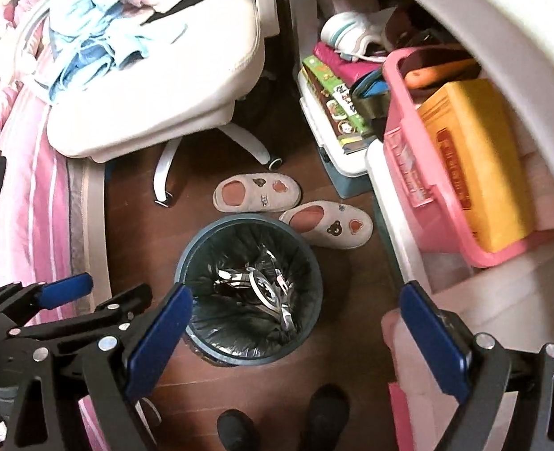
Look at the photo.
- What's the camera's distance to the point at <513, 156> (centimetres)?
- Depth: 18.4 cm.
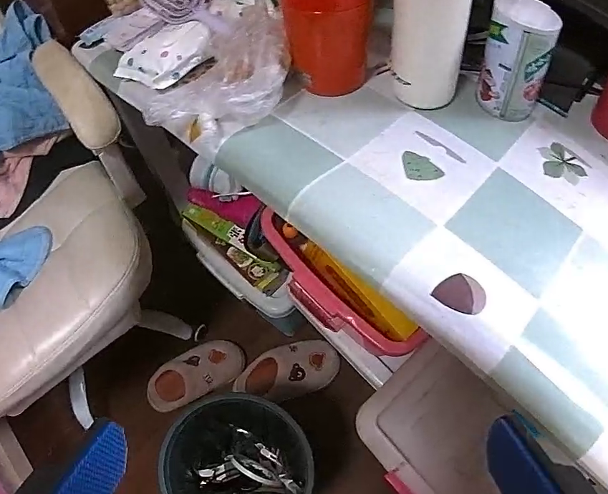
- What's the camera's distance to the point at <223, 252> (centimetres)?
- Depth: 86.7 cm.
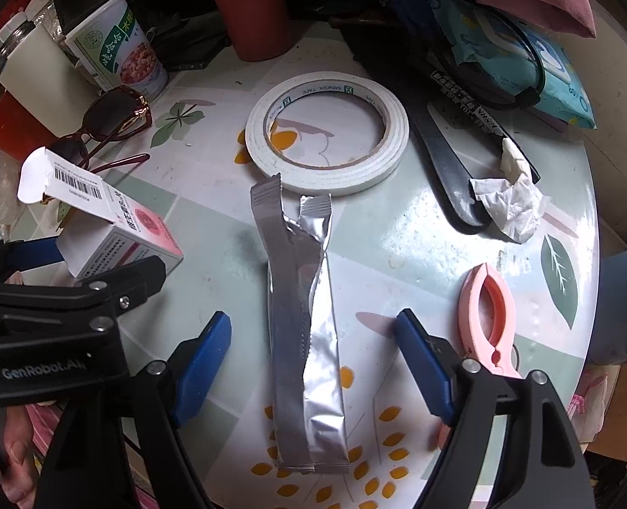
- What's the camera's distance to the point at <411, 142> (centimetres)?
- Depth: 14.9 cm.
